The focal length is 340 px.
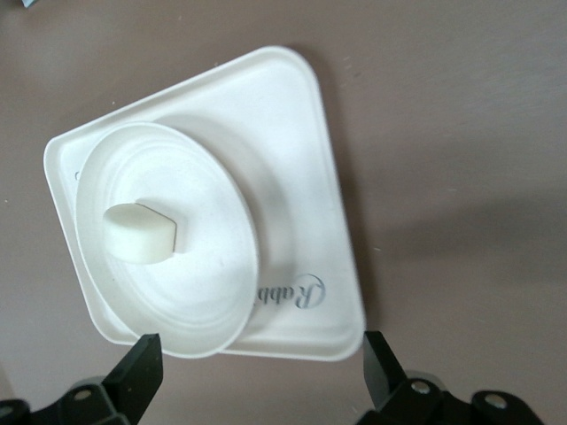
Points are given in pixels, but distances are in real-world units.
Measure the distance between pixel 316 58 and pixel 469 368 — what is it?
0.229 metres

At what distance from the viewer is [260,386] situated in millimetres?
312

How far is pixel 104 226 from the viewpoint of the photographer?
28.2 centimetres

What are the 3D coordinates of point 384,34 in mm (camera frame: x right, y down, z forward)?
(59, -107, 203)

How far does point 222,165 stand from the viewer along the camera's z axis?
0.877ft

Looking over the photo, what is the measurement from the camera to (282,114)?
23.7 centimetres

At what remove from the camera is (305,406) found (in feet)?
0.964

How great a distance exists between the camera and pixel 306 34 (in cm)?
22.3

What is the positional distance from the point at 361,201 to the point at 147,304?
0.240 m

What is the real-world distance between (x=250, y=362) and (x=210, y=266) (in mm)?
96

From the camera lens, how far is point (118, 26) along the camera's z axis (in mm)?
287

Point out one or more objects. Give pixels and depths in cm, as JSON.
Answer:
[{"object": "tray", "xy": [300, 158], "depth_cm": 23.9}, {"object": "bun", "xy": [140, 233], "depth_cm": 27.7}, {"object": "plate", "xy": [167, 274], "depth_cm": 32.2}]

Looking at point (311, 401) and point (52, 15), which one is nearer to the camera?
point (311, 401)

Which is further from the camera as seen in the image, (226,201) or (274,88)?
(226,201)

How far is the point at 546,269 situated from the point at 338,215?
124 millimetres

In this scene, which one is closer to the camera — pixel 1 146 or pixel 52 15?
pixel 52 15

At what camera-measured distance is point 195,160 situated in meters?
0.277

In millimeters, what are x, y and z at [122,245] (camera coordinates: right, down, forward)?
(-132, 26, 276)
